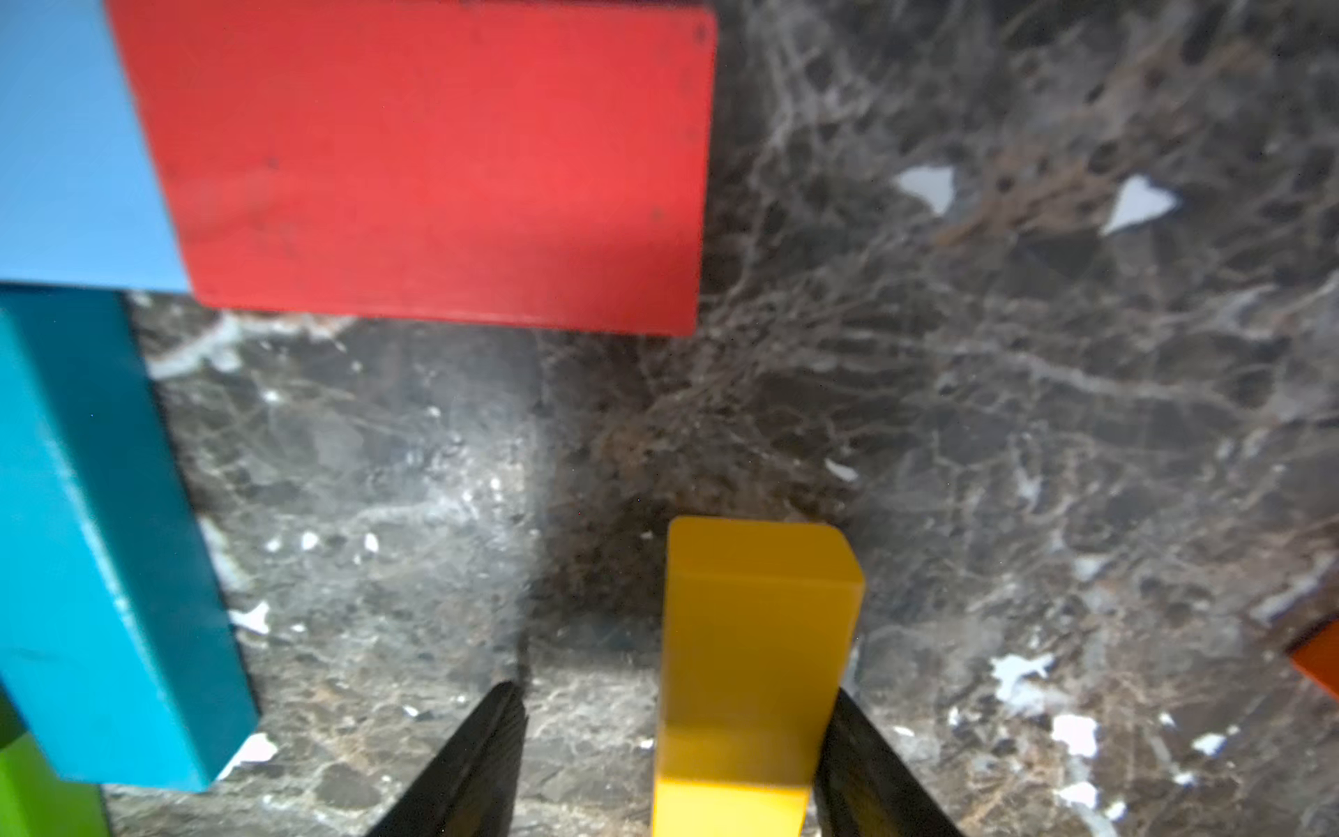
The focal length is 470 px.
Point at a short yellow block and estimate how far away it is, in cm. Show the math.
Position in the image: (754, 637)
Endpoints: (661, 675), (840, 686)
Span in pixels = sqrt((840 - 661)^2 + (686 - 675)^2) = 179 px
Real span ≈ 2.8 cm
Depth = focal length * real span / span in pixels = 470 * 2.8 / 179 = 7.4 cm
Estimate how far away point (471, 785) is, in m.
0.069
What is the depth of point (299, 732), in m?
0.107
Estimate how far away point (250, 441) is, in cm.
7.9
